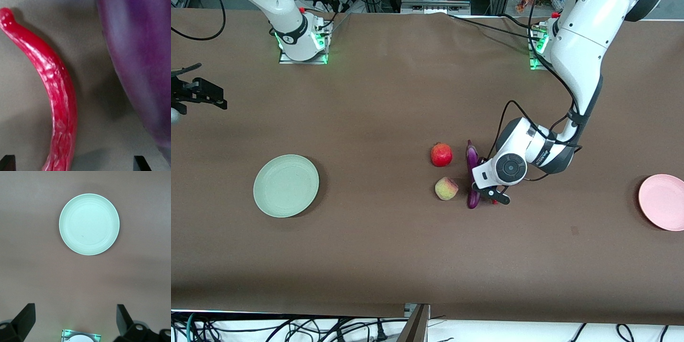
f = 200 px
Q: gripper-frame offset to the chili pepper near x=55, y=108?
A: 12mm left / 48mm up / 20mm back.
